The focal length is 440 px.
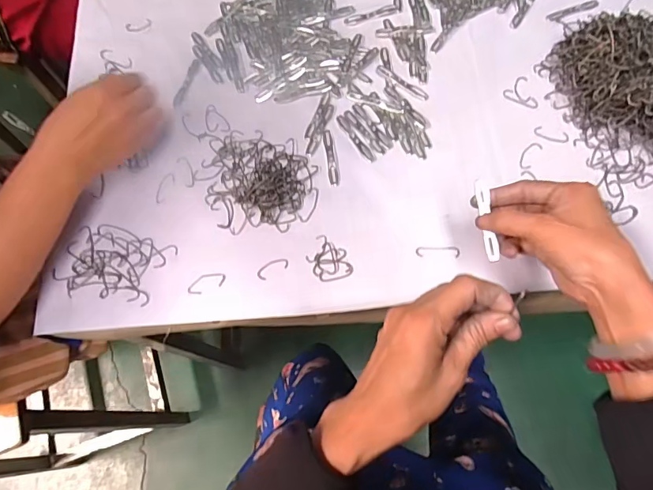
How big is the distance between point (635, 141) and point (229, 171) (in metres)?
0.44

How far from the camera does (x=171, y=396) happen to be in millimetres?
1094

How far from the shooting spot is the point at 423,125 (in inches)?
19.54

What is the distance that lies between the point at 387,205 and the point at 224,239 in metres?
0.17

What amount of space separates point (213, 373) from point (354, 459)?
95.9 cm

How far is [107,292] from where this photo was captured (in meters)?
0.44

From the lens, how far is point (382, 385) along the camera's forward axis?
0.27m

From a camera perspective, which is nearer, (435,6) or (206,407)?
(435,6)

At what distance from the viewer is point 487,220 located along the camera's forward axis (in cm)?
35.8

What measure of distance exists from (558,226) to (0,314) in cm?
45.5

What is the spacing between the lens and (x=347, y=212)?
469mm

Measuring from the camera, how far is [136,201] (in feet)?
1.58

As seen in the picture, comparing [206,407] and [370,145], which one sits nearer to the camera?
[370,145]

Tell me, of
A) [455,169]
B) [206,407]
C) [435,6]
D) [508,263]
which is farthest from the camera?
[206,407]

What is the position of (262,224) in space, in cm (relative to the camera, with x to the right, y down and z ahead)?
(-6.8, -2.2, 46.7)

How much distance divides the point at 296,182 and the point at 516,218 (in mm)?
234

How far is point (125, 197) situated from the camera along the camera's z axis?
48.7cm

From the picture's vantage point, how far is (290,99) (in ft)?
1.70

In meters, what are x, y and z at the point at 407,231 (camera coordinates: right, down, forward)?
(0.084, -0.014, 0.457)

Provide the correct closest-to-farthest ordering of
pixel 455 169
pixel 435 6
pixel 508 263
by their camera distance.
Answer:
pixel 508 263 → pixel 455 169 → pixel 435 6

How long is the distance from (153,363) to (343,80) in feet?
2.75

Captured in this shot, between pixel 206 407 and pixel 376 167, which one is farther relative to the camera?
pixel 206 407

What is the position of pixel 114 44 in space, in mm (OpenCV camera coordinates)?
(-270, -254, 560)
